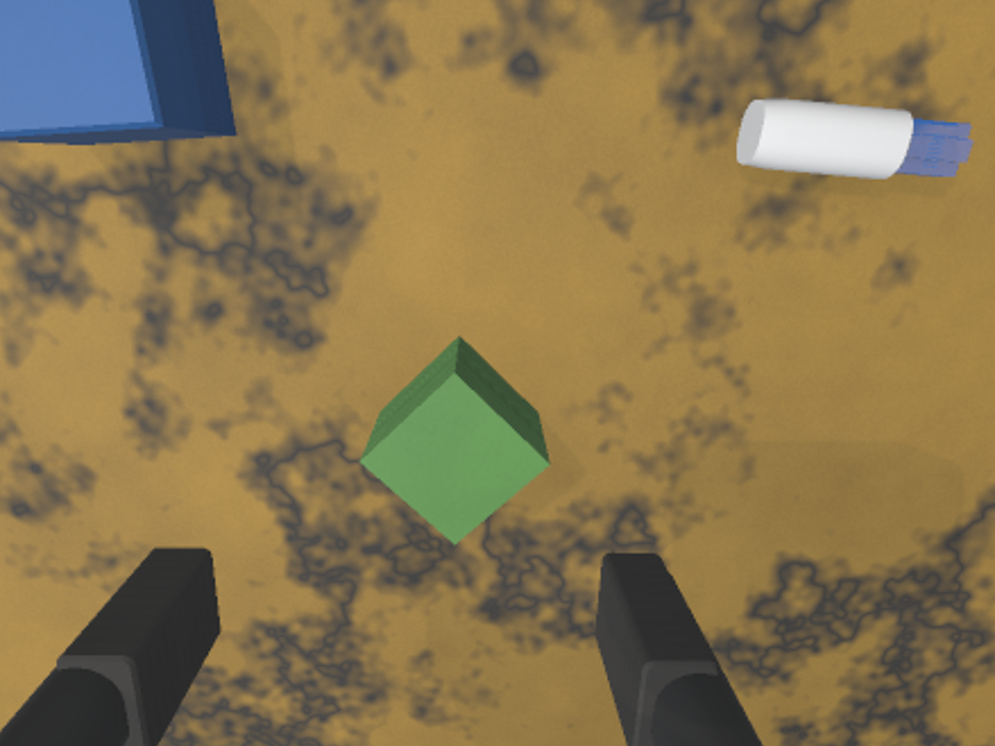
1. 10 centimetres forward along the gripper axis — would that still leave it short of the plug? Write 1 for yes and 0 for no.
0
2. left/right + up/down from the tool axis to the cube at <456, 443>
Jog 0.8 centimetres right and 1.1 centimetres up.
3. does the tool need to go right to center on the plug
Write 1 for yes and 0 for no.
1
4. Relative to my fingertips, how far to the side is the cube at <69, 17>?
Looks like 6.1 centimetres left.
